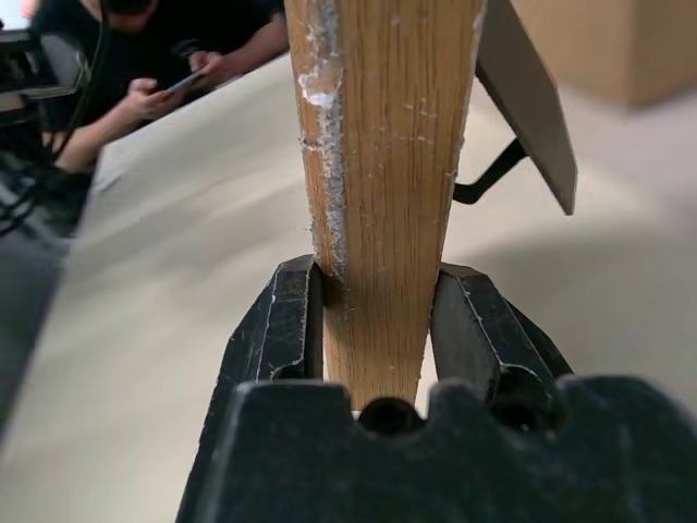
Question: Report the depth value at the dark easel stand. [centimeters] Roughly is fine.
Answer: ~11 centimeters

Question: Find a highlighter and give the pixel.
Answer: No highlighter in view

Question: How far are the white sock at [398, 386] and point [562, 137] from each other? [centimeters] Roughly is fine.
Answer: Not in view

